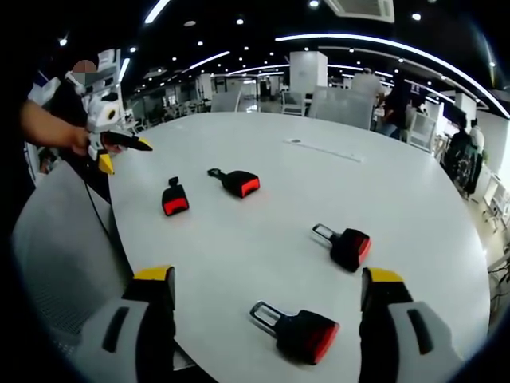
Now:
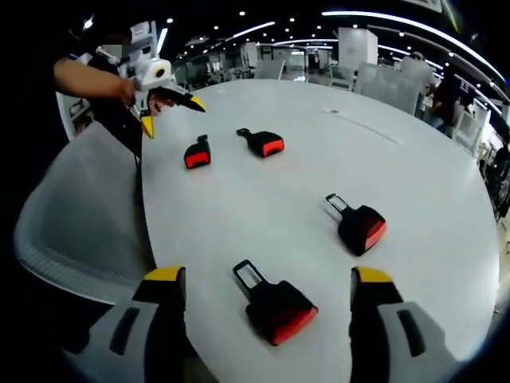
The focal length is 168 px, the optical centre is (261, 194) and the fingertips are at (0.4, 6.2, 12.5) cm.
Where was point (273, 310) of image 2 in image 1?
[304, 336]
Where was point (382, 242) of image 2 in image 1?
[369, 256]
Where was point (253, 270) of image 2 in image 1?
[269, 308]
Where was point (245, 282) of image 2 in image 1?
[266, 321]
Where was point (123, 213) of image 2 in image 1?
[105, 264]
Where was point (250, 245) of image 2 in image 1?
[257, 286]
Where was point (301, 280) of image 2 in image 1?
[313, 305]
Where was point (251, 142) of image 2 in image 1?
[226, 183]
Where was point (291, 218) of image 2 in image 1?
[286, 253]
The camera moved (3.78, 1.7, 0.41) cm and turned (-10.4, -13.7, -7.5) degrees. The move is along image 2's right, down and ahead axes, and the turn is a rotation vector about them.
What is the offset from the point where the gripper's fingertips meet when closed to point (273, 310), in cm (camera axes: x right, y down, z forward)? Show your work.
Same point in image 1: (304, 336)
Lens distortion: too large to triangulate
Estimated depth ≈ 10.9 cm
Right of the camera ≈ 1.0 cm
Down from the camera ≈ 9.0 cm
Offset = (right, down, depth) - fingertips = (1.0, 9.0, 10.9) - (0.4, 6.2, 12.5) = (0.6, 2.8, -1.6) cm
If I closed now, would that point be between the fingertips? no
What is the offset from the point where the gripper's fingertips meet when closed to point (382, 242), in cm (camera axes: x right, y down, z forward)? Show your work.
Same point in image 1: (369, 256)
Lens distortion: noticeable, but triangulation still works here
Without the rotation = (369, 256) rotated by (10.4, 13.7, 7.5) degrees = (418, 250)
Disparity in x = 418 - 382 = 36 px
Pixels from centre = 418 - 261 = 157 px
Depth = (focal length × move right - pixels from centre × move ahead) / disparity = (168 × 3.78 - 157 × 0.41) / 36 = (635.04 - 64.37) / 36 = 570.67 / 36 = 15.9 cm
Right of the camera ≈ 14.7 cm
Down from the camera ≈ 5.7 cm
Offset = (right, down, depth) - fingertips = (14.7, 5.7, 15.9) - (0.4, 6.2, 12.5) = (14.3, -0.5, 3.4) cm
If I closed now, would that point be between the fingertips? no
